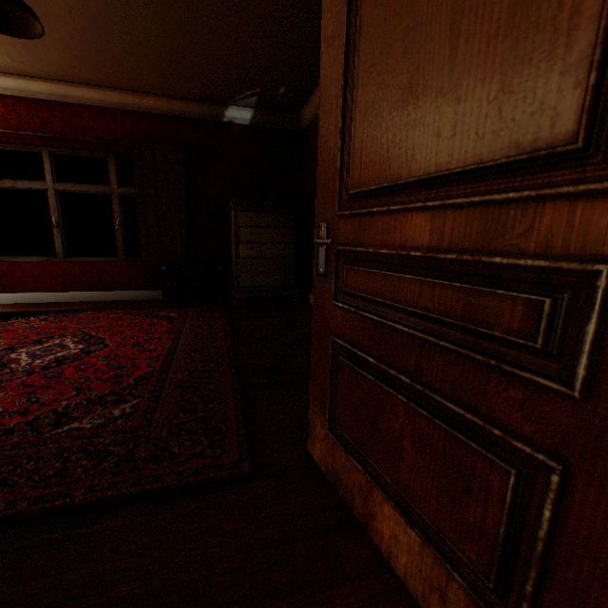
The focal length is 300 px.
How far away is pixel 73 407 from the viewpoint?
1.95 meters

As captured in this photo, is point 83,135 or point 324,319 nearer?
point 324,319

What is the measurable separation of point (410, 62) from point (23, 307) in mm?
5902

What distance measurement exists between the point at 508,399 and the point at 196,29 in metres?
4.23

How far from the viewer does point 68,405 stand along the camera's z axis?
1.98m

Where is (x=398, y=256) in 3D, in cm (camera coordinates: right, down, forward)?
(29, -15, 94)

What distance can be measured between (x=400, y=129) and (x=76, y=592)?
5.78ft

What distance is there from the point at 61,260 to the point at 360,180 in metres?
5.67

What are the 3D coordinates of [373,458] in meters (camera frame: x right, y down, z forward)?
(0.26, 0.57, 1.12)

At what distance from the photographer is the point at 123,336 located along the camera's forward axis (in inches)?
130

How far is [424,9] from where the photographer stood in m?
0.79

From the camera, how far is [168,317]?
414 centimetres

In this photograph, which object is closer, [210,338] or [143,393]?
[143,393]

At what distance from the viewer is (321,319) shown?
55.8 inches

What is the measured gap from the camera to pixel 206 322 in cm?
394

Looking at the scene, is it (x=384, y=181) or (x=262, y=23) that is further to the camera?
(x=262, y=23)

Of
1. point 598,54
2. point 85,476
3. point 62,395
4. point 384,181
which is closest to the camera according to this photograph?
point 598,54

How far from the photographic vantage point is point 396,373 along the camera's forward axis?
38.3 inches

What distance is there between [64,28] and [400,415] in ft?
15.9

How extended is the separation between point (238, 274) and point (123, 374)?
2.77 m

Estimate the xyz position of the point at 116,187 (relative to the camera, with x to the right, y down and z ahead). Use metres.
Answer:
(-3.04, -1.89, 4.93)

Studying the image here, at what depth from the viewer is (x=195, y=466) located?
1.47 meters

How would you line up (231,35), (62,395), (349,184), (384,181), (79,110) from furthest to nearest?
(79,110) > (231,35) > (62,395) > (349,184) > (384,181)
